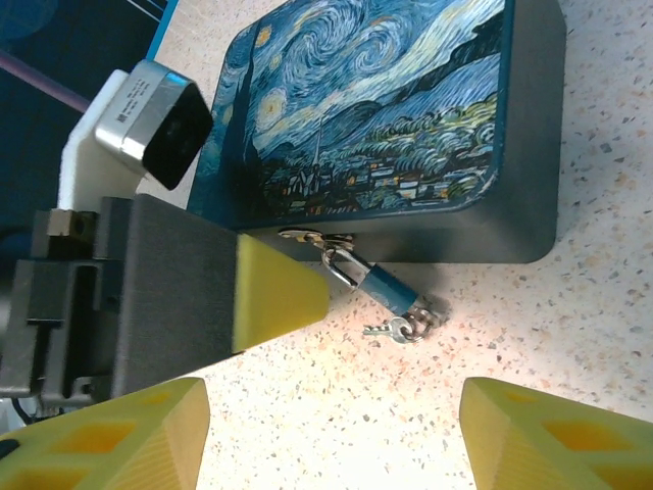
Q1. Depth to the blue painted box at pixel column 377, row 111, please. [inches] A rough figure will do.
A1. It's about 6 in away.

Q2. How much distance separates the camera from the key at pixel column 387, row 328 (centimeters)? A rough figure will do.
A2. Its depth is about 20 cm.

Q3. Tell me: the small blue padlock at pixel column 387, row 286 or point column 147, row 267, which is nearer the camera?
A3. Point column 147, row 267, by the look of it.

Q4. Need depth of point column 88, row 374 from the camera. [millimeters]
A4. I'd say 121 mm.

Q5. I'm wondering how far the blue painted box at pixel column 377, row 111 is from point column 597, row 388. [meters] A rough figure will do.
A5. Looks like 0.13 m.

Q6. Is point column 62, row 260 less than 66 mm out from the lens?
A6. no

